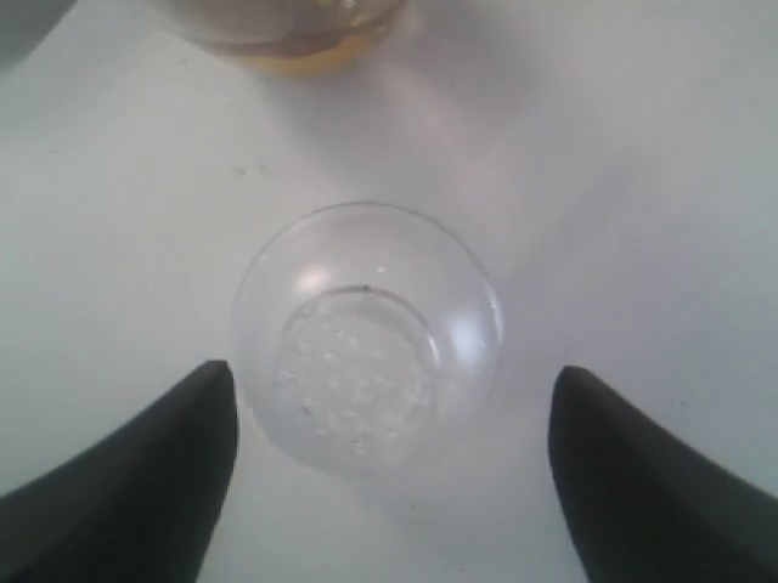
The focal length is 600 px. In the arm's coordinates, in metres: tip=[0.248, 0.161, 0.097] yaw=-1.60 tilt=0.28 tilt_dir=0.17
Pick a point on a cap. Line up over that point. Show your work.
Cap: at (368, 338)
Spot straight below the gripper: (401, 340)
Error right in the image ≈ -0.012 m
Error up in the image ≈ 0.001 m
Image right, in the arm's axes = (cos(yaw), sin(yaw)) = (cos(-1.60), sin(-1.60)) = (-0.029, -1.000)
Image up, in the arm's axes = (-sin(yaw), cos(yaw)) = (1.000, -0.029)
Move = error right * image right + error up * image up = -0.012 * (-0.029, -1.000) + 0.001 * (1.000, -0.029) = (0.001, 0.012) m
Target = tip + move = (0.248, 0.161) + (0.001, 0.012) = (0.249, 0.173) m
Distance to move = sqrt(0.001^2 + 0.012^2) = 0.012 m
Lined up before the move (within 0.02 m)? 0.012 < 0.02, so yes
